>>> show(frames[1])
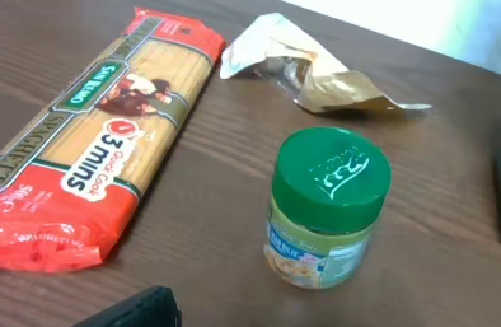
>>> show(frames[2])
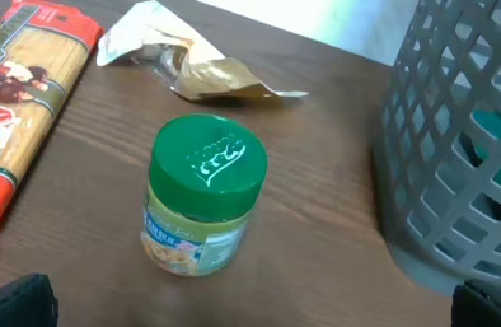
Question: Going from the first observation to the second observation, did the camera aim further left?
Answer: no

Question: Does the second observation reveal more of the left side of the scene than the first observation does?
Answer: no

